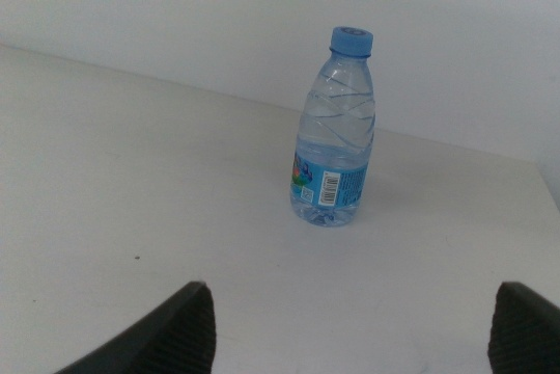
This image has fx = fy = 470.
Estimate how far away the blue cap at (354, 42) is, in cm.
35.2
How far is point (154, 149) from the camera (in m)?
0.49
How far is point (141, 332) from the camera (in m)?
0.09
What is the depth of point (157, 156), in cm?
47.7
